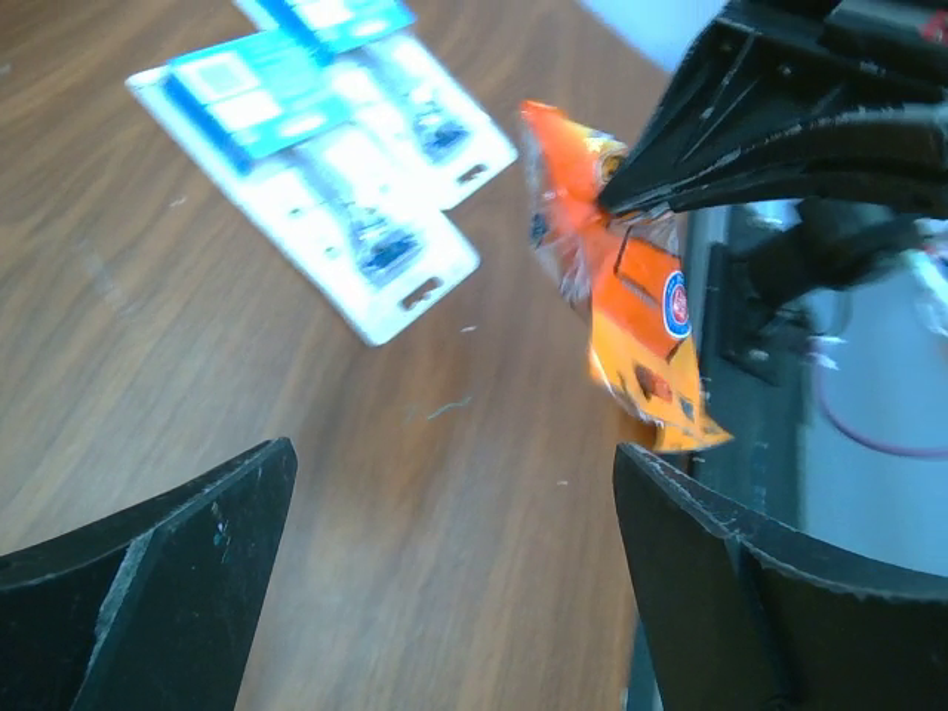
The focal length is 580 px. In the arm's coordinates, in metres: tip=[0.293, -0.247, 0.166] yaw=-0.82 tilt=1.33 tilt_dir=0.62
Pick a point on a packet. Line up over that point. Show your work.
Packet: at (613, 267)
Where the gripper would land: (311, 541)
Offset right in the image ≈ 0.059 m
Offset up in the image ≈ 0.075 m
Image right, in the arm's axes = (cos(yaw), sin(yaw)) = (cos(-0.82), sin(-0.82)) = (0.682, -0.731)
Image up, in the arm's axes = (-sin(yaw), cos(yaw)) = (0.731, 0.682)
Move = offset right × image right + offset up × image up = 0.059 × (0.682, -0.731) + 0.075 × (0.731, 0.682) = (0.095, 0.008) m
Target = tip + move = (0.293, -0.247) + (0.095, 0.008) = (0.388, -0.239) m
Distance to move = √(0.095² + 0.008²) = 0.095 m
Already lined up (within 0.02 m)? 0.095 ≥ 0.02, so no
